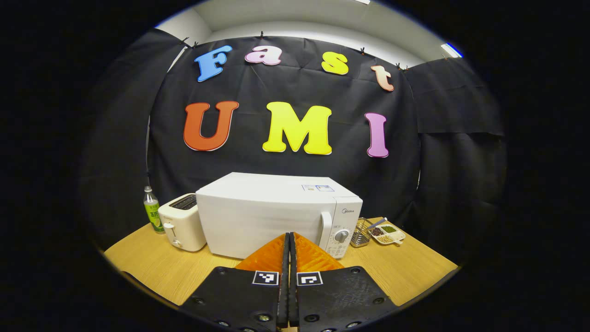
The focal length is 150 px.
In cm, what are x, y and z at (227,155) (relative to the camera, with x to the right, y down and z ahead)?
(-31.9, -7.2, 65.8)

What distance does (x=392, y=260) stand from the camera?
0.310m

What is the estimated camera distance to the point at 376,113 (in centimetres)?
74.7

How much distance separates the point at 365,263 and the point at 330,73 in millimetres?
1079

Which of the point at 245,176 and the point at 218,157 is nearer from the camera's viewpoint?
the point at 245,176

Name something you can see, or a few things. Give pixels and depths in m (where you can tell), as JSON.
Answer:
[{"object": "divided dish", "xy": [388, 233], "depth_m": 0.478}, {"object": "microwave", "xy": [276, 214], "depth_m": 0.309}, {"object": "toaster", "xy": [181, 222], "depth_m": 0.288}, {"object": "wire basket", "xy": [361, 232]}, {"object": "handle", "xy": [326, 231], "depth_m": 0.296}, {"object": "tabletop", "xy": [156, 267]}]

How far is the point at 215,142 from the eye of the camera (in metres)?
0.642

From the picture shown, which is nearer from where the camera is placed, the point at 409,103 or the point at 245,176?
the point at 245,176

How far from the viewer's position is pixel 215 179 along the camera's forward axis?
2.148ft

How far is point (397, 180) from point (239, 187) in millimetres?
941

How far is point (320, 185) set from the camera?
456 millimetres

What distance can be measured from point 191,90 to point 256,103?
0.442 m

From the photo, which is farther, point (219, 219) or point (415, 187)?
point (415, 187)

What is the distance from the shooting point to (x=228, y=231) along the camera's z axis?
31.3cm

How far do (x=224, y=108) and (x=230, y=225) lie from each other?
0.636 meters

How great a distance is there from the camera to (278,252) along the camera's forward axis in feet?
0.339

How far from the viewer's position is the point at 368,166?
2.514ft

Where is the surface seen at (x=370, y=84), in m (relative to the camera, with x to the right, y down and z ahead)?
(0.519, -0.635, 0.734)
